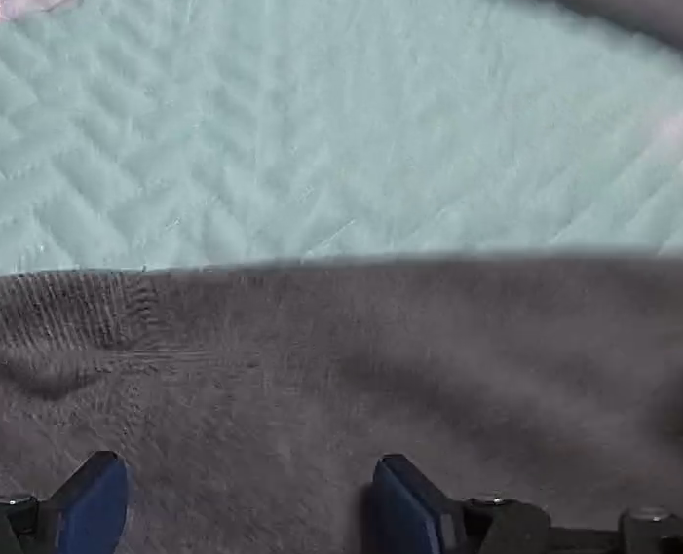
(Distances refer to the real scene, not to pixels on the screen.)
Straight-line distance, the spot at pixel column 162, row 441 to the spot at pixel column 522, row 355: 100 mm.
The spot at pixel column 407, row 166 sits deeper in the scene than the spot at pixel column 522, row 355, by 43 mm.
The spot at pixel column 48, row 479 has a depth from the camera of 139 mm.
